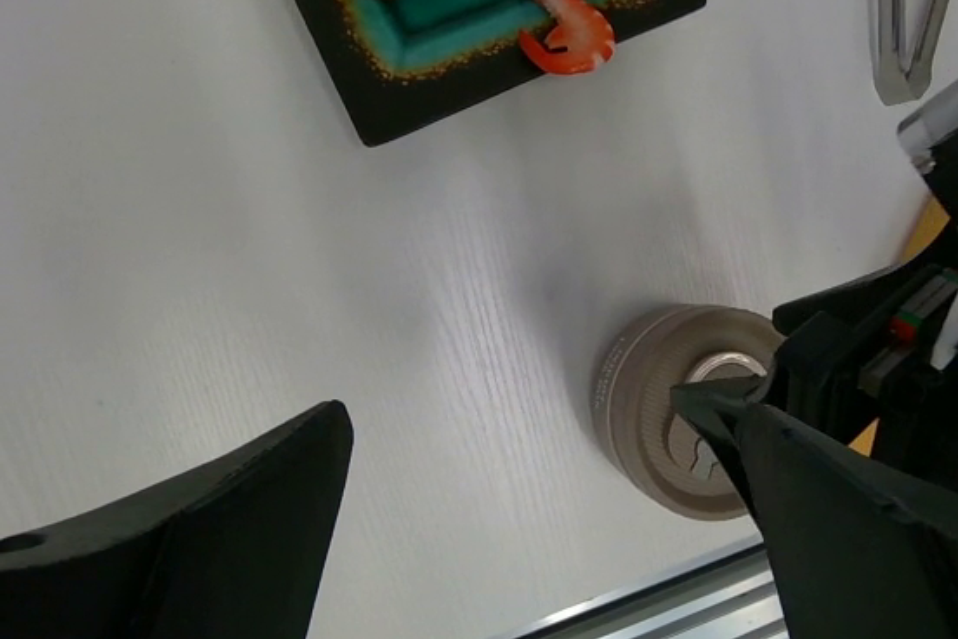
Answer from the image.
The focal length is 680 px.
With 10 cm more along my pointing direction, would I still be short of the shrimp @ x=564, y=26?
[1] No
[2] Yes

2

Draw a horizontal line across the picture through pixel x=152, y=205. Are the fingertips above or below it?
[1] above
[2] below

2

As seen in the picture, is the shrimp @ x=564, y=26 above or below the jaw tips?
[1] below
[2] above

2

